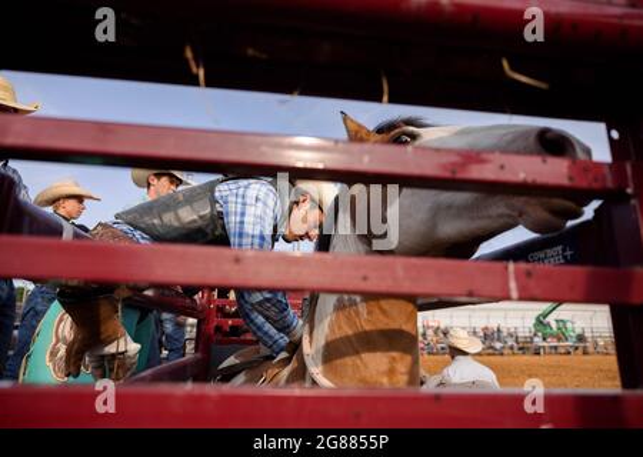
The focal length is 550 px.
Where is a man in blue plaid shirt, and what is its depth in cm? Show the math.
Location: (259, 233)
Opposite edges: (265, 182), (270, 353)
Span in pixels = √((270 - 265)² + (353 - 182)²) = 171 px
Real span ≈ 62.9 cm
Depth = focal length × real span / span in pixels = 550 × 62.9 / 171 = 202.3 cm
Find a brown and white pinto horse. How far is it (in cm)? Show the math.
Location: (423, 232)
Opposite edges: (303, 383), (532, 129)
Span in pixels = √((532 - 303)² + (383 - 129)²) = 342 px
Real span ≈ 89.9 cm
Depth = focal length × real span / span in pixels = 550 × 89.9 / 342 = 144.6 cm
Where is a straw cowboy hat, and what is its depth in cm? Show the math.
Location: (62, 193)
Opposite edges: (33, 200), (92, 193)
Span in pixels = √((92 - 33)² + (200 - 193)²) = 59 px
Real span ≈ 33.9 cm
Depth = focal length × real span / span in pixels = 550 × 33.9 / 59 = 316.0 cm
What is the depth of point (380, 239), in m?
1.488
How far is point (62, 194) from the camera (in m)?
3.120
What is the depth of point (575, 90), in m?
1.175
